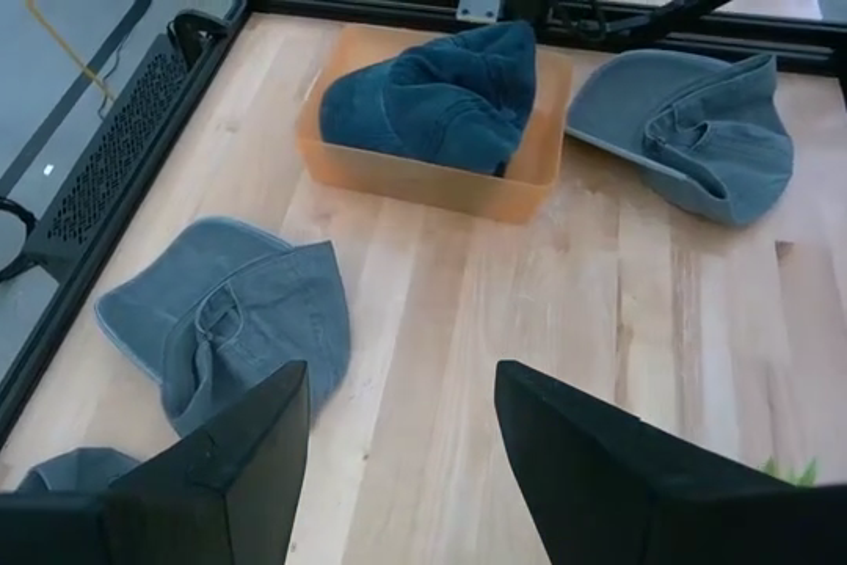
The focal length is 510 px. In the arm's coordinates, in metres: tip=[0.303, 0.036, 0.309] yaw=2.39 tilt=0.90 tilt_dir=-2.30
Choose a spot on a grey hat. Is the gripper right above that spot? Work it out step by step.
Grey hat: pixel (228, 320)
Where the gripper would land: (374, 534)
Offset right in the image ≈ -0.127 m
Offset up in the image ≈ 0.170 m
Image right, in the arm's axes = (cos(yaw), sin(yaw)) = (cos(2.39), sin(2.39)) = (-0.731, 0.683)
Image up, in the arm's axes = (-sin(yaw), cos(yaw)) = (-0.683, -0.731)
Move = offset right · image right + offset up · image up = -0.127 · (-0.731, 0.683) + 0.170 · (-0.683, -0.731) = (-0.023, -0.211) m
Target = tip + move = (0.303, 0.036) + (-0.023, -0.211) = (0.280, -0.175) m
Distance to move = √((-0.023)² + (-0.211)²) = 0.212 m
Lined up (within 0.02 m)? 0.212 ≥ 0.02, so no
